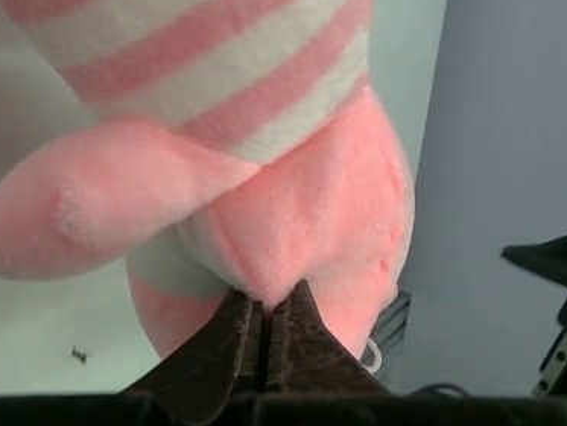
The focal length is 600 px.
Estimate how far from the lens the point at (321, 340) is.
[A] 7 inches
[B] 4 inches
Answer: [B] 4 inches
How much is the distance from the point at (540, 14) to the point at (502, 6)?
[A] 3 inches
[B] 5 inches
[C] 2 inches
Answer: [C] 2 inches
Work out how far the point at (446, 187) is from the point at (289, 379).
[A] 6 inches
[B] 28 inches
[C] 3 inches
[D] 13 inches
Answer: [B] 28 inches
